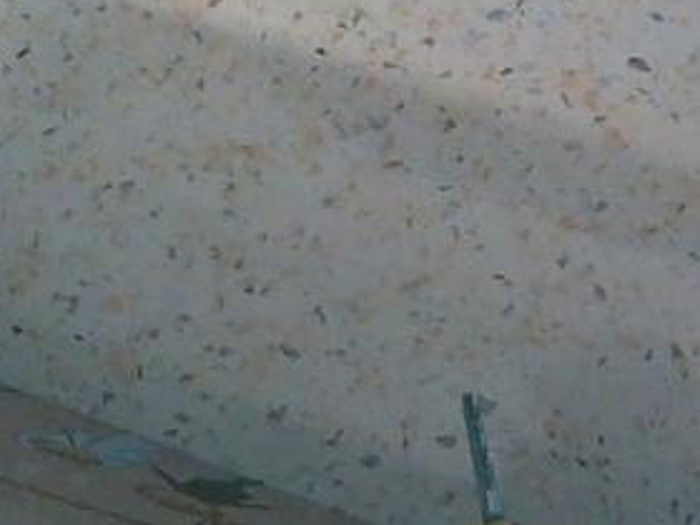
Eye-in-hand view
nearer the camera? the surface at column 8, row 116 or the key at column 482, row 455 the key at column 482, row 455
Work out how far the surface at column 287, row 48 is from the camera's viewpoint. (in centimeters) I'd estimate 19.7 cm.
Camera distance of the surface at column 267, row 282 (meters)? 0.192 m from the camera.
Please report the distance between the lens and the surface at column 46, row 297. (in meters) Approximately 0.203 m.
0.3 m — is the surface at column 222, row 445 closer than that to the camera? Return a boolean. True
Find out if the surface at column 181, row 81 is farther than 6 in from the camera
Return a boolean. True
